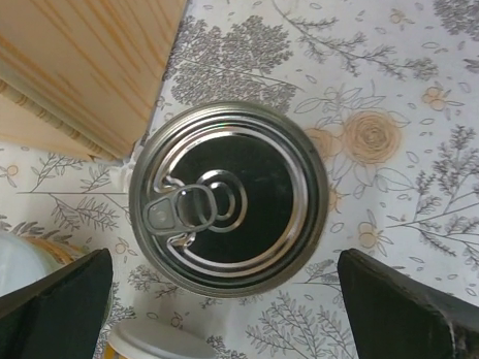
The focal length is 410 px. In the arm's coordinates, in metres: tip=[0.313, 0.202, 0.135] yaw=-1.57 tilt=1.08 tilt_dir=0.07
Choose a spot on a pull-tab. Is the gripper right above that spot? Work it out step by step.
Pull-tab: pixel (188, 208)
Going straight down, the gripper lands at: (232, 262)
Offset right in the picture: about -0.019 m
Offset up in the picture: about 0.023 m
Picture right, in the arm's axes = (cos(yaw), sin(yaw)) = (cos(-1.57), sin(-1.57)) = (0.001, -1.000)
Picture up, in the arm's axes = (-sin(yaw), cos(yaw)) = (1.000, 0.001)
Move = offset right * picture right + offset up * picture up = -0.019 * (0.001, -1.000) + 0.023 * (1.000, 0.001) = (0.023, 0.019) m
Target = tip + move = (0.313, 0.202) + (0.023, 0.019) = (0.336, 0.221) m
Length of the move = sqrt(0.023^2 + 0.019^2) = 0.030 m
Lined up (within 0.02 m)? 0.030 >= 0.02, so no
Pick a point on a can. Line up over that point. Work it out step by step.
Can: pixel (229, 190)
Going straight down, the gripper lands at: (232, 262)
Offset right in the picture: about -0.001 m
Offset up in the picture: about 0.030 m
Picture right, in the arm's axes = (cos(yaw), sin(yaw)) = (cos(-1.57), sin(-1.57)) = (0.001, -1.000)
Picture up, in the arm's axes = (-sin(yaw), cos(yaw)) = (1.000, 0.001)
Move = offset right * picture right + offset up * picture up = -0.001 * (0.001, -1.000) + 0.030 * (1.000, 0.001) = (0.030, 0.001) m
Target = tip + move = (0.313, 0.202) + (0.030, 0.001) = (0.343, 0.203) m
Length of the move = sqrt(0.030^2 + 0.001^2) = 0.030 m
Already lined up (within 0.02 m)? 0.030 >= 0.02, so no
